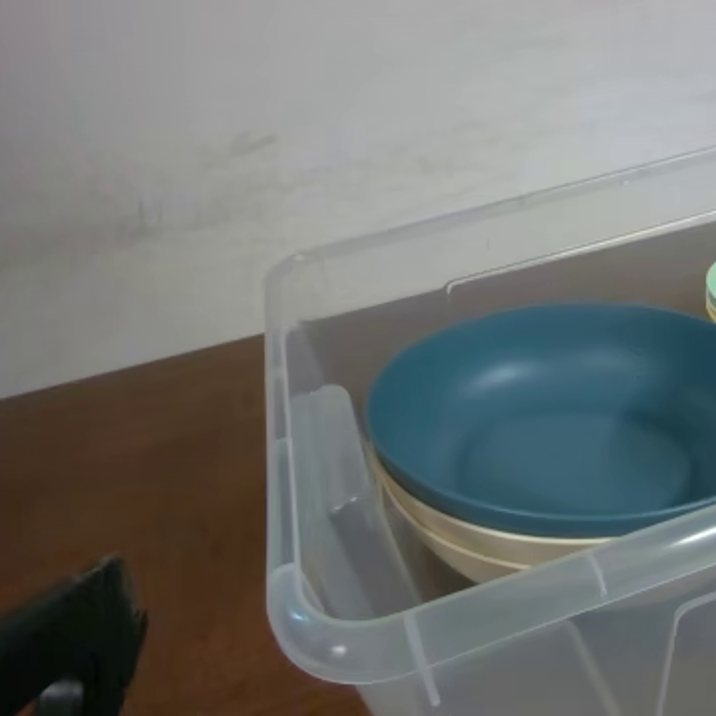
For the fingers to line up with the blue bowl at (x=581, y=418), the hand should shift 7.3 cm to the right.
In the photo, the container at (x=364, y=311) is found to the left of the gripper.
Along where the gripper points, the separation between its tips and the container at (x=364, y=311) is 28.4 cm.
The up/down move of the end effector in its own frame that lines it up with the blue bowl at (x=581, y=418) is 12.1 cm down.
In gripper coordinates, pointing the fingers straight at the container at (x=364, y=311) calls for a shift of 5.2 cm to the left and 7.0 cm down.
